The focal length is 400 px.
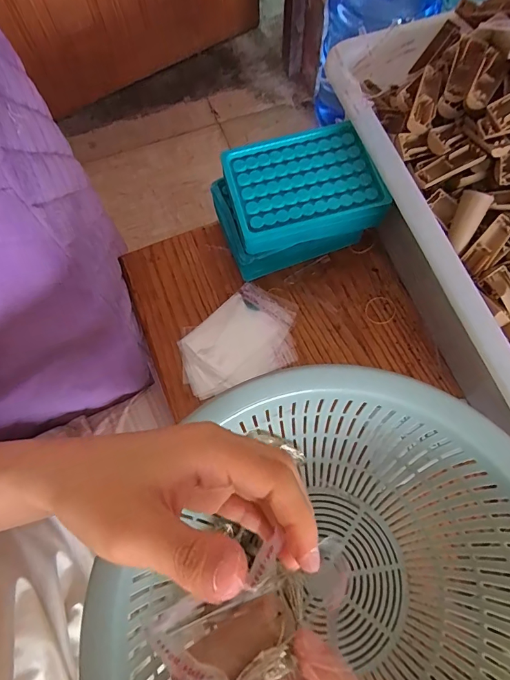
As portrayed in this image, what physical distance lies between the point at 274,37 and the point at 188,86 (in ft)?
0.938

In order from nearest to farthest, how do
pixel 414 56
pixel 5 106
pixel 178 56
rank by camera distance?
pixel 5 106, pixel 414 56, pixel 178 56

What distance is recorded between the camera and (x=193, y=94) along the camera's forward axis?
1.141 meters

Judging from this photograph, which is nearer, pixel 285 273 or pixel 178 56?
pixel 285 273

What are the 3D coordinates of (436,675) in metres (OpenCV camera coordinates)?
(0.129, 0.239, 0.284)

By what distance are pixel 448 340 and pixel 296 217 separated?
0.624ft

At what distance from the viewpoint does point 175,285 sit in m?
0.419

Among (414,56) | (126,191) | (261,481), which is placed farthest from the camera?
(126,191)

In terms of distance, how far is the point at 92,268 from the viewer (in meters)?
0.311

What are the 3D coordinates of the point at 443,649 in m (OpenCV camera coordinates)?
(0.137, 0.224, 0.290)

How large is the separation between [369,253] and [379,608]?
321 millimetres

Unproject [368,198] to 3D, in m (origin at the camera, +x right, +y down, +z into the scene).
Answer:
(0.097, -0.121, 0.343)

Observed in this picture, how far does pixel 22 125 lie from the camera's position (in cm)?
25.2

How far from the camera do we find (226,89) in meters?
1.150

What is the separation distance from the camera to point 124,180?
3.597ft

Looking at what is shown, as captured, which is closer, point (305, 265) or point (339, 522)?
point (339, 522)

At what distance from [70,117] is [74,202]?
3.241 feet

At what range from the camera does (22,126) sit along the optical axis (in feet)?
0.829

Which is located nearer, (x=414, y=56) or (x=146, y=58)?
(x=414, y=56)

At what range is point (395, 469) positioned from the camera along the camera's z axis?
323 millimetres

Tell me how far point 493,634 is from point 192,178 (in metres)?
1.102

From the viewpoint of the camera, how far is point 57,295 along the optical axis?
27.3cm

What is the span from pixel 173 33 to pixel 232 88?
246 millimetres
